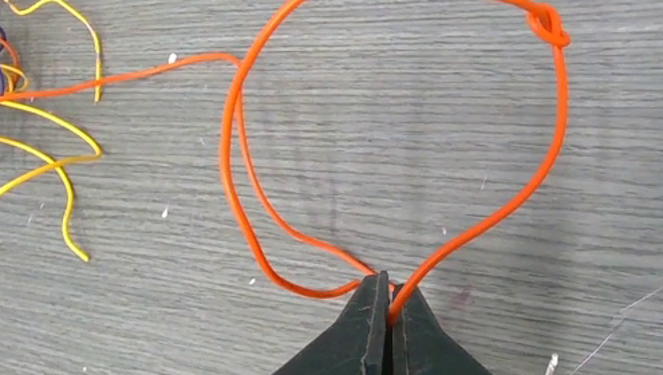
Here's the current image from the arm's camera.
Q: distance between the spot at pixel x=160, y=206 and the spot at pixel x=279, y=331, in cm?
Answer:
Roughly 7.4 cm in a straight line.
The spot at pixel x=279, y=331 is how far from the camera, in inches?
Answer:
The spot at pixel x=279, y=331 sits about 8.4 in away.
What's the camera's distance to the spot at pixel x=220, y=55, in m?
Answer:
0.237 m from the camera.
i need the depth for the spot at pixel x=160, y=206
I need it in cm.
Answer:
Approximately 24.5 cm.
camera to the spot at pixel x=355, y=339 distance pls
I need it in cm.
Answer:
It's about 10.0 cm away.
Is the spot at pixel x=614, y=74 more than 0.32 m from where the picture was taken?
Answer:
no
